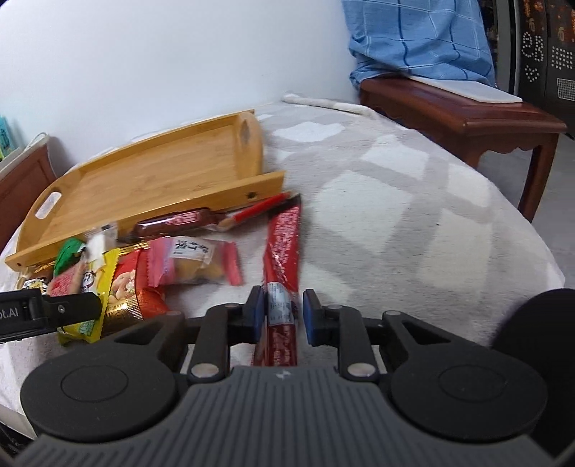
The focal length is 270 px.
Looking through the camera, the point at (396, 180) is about 10.3 inches away.
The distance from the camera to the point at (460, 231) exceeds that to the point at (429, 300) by 1.6 inches.
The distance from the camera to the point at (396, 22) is 19.7 inches.
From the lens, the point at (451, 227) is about 8.1 inches away.
